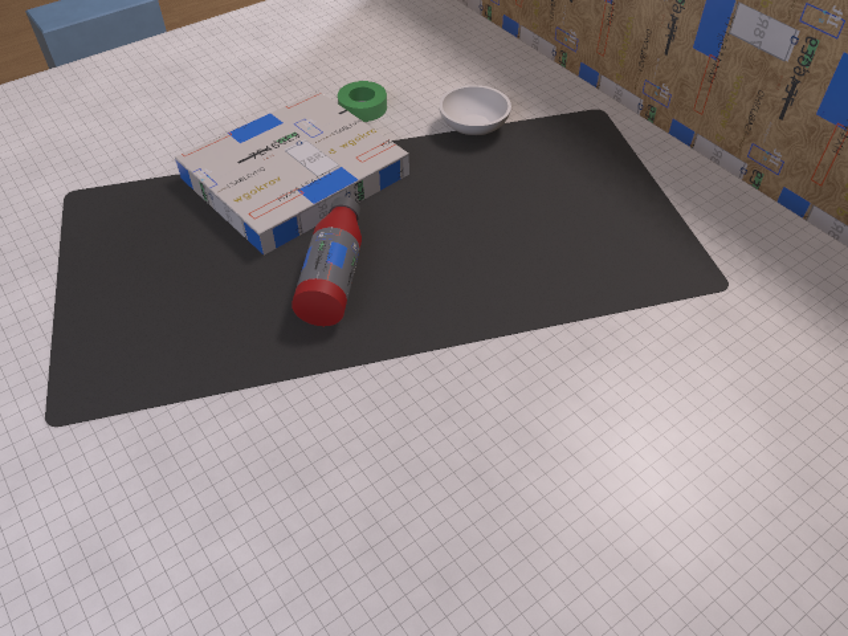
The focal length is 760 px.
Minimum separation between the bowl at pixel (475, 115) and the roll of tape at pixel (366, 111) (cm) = 7
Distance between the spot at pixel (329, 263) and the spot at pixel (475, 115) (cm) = 33
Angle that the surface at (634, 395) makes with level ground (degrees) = 0
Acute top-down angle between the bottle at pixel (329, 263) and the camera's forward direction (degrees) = 7
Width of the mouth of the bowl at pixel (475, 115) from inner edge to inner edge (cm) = 8
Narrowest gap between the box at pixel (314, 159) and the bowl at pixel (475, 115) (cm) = 7
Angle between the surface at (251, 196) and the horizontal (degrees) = 0
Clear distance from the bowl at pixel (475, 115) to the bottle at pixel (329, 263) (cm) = 17
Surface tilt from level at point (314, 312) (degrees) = 90
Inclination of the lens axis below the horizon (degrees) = 49
